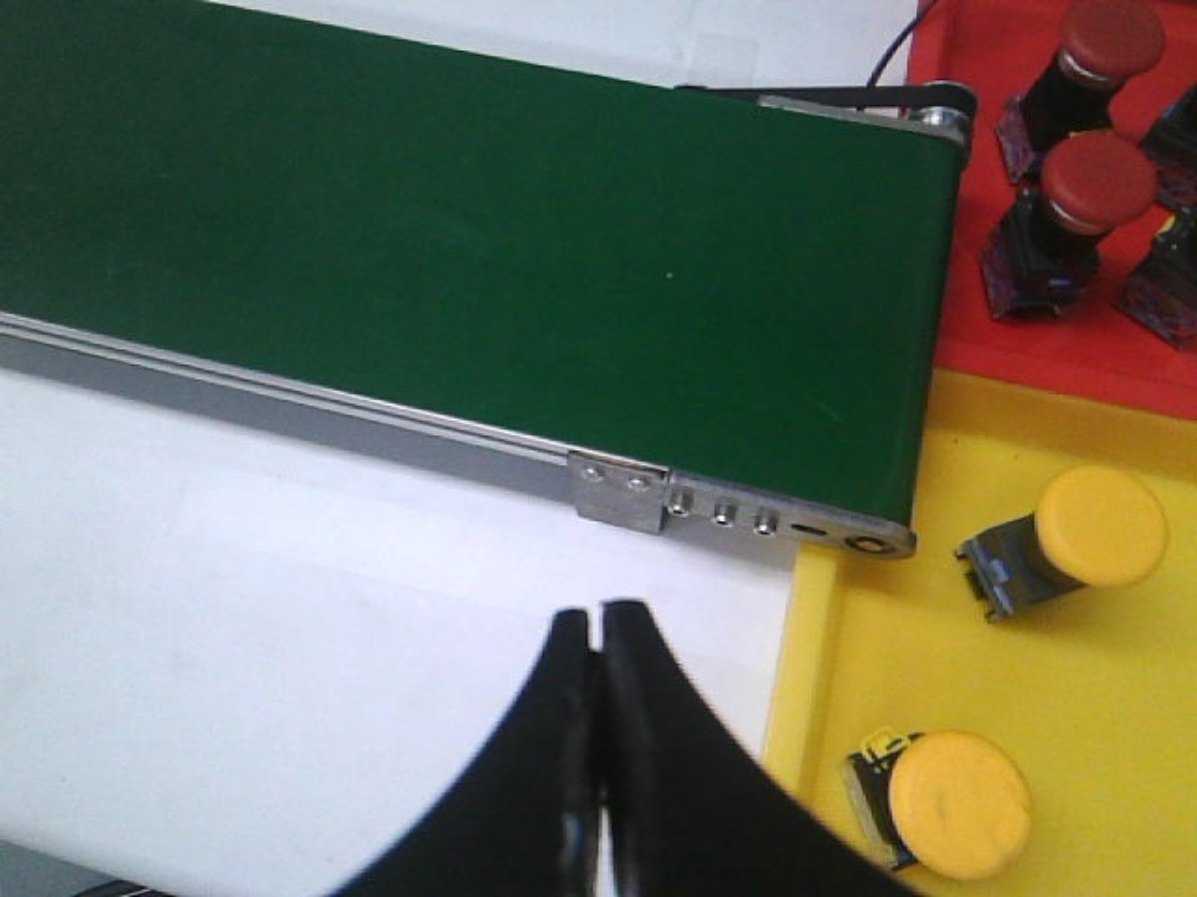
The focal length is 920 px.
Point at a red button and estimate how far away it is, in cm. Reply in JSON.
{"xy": [1098, 178], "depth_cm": 32.1}
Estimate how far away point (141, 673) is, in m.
0.347
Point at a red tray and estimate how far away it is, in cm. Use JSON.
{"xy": [986, 45], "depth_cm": 44.2}
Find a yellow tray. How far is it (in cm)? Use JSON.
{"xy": [1081, 683], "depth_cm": 33.4}
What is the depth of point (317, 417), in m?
0.383
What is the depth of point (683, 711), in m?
0.086
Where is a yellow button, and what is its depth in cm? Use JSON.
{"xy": [958, 793], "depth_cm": 25.3}
